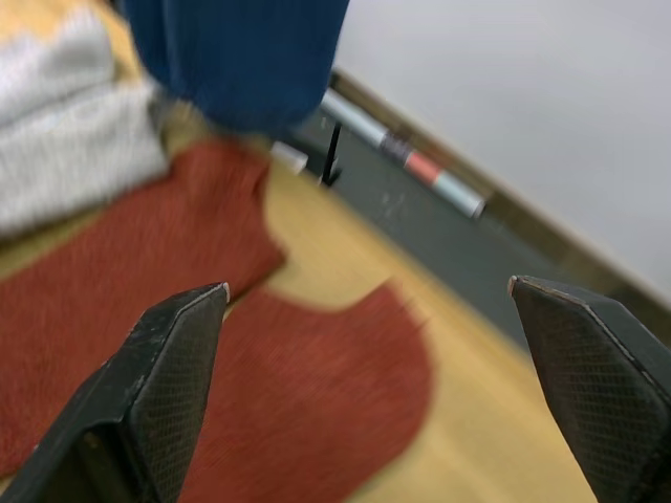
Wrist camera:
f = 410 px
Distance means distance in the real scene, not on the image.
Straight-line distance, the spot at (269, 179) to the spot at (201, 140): 48 mm.
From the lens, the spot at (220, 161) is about 229 mm away.
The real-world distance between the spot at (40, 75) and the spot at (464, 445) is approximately 309 mm.
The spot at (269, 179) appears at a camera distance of 239 mm.
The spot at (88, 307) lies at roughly 180 mm from the camera.
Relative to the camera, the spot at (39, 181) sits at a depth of 208 mm.
